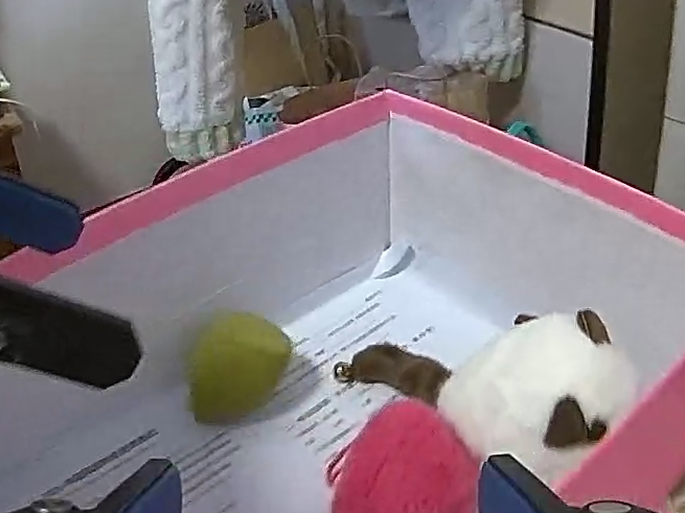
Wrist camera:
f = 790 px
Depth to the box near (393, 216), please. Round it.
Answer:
16 inches
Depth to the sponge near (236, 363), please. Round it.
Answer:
13 inches
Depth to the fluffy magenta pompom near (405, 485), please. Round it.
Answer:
11 inches
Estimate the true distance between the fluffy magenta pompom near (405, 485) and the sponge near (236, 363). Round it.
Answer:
4 inches
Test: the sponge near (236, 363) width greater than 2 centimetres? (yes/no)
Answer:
yes
